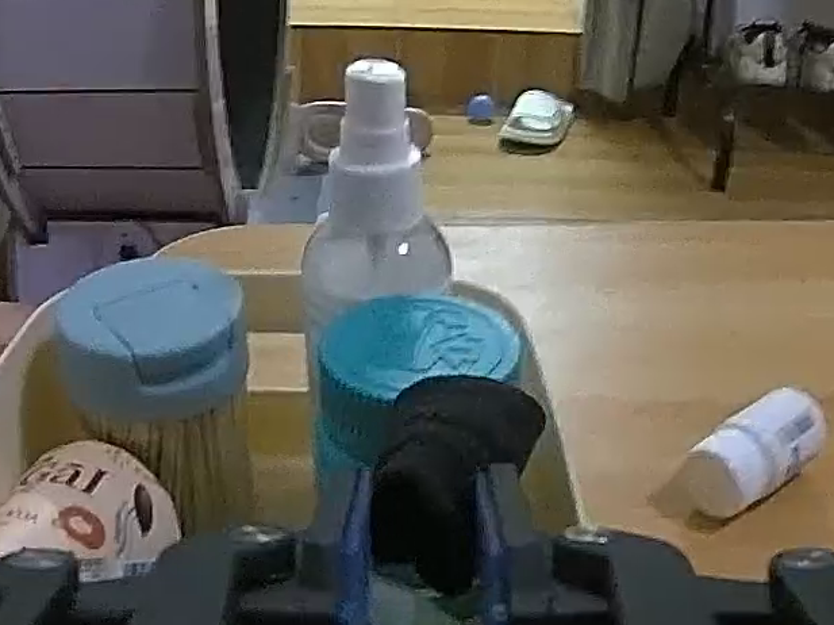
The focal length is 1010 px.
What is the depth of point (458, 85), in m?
2.18
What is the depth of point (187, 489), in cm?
24.8
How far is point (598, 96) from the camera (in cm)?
214.7
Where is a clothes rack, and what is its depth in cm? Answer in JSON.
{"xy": [703, 56], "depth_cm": 192.4}
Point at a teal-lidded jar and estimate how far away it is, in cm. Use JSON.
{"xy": [387, 344], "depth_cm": 21.4}
